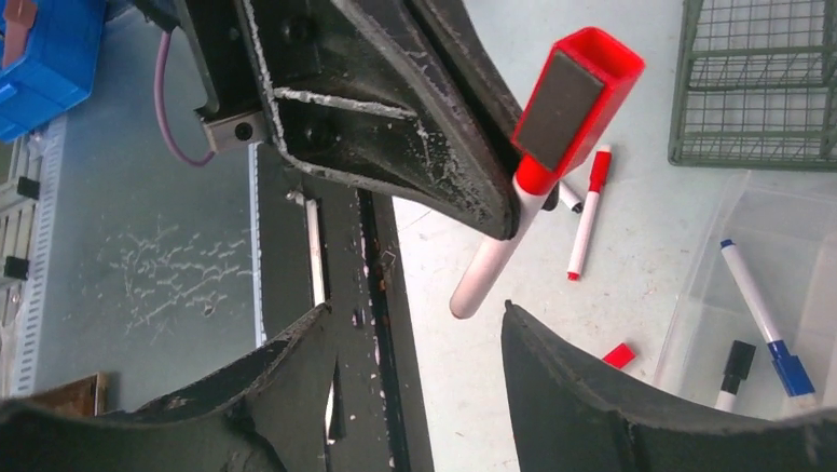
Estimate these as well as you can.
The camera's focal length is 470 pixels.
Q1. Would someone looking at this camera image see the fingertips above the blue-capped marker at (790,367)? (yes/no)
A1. yes

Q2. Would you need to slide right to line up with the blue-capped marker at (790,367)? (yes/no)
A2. yes

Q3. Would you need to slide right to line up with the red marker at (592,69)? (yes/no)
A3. yes

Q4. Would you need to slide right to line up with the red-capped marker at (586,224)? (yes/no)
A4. yes

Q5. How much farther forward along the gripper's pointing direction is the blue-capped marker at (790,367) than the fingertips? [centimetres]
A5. 4.3

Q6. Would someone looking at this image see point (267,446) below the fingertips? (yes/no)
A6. yes

